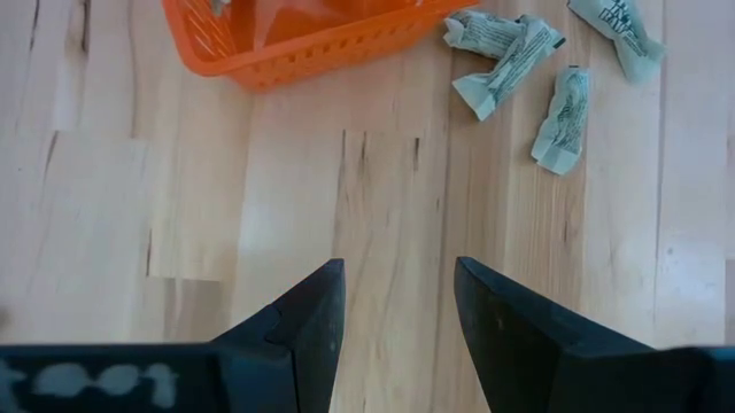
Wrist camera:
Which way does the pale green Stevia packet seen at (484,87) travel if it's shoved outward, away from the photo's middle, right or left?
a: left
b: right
b: right
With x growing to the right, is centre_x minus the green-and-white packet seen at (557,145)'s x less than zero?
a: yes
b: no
a: yes
